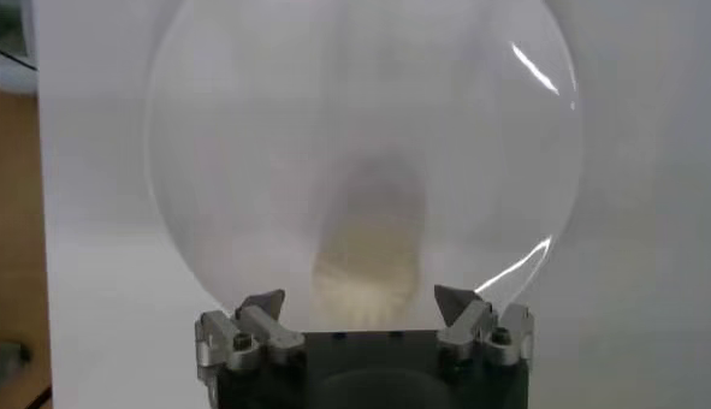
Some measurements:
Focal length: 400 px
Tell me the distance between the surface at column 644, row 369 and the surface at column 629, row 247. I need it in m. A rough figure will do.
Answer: Estimated: 0.12 metres.
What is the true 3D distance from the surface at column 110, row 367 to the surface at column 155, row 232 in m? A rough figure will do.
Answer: Approximately 0.11 metres.
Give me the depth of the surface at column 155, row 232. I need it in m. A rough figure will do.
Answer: Its depth is about 0.30 metres.
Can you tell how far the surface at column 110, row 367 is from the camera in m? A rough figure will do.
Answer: Depth: 0.30 metres.
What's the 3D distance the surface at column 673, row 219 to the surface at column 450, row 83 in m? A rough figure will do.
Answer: It's about 0.23 metres.
